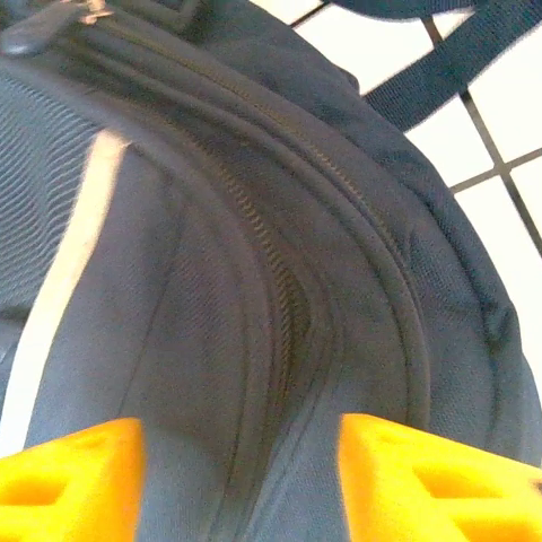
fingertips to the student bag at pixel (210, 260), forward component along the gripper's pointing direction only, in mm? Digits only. 40
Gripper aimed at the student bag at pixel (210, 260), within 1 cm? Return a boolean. False
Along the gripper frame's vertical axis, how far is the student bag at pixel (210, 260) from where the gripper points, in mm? up: 23
